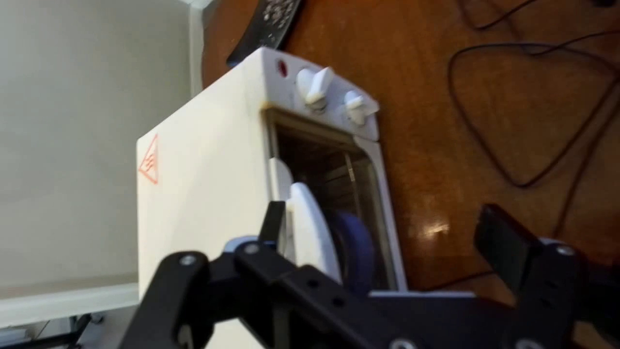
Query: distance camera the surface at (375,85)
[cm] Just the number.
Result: 45.4
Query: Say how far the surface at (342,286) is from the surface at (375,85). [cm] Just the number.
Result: 39.8
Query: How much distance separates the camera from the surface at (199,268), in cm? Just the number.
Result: 10.4
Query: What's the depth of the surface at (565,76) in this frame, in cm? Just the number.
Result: 32.3
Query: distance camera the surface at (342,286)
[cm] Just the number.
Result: 9.1
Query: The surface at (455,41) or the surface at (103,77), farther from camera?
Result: surface at (103,77)
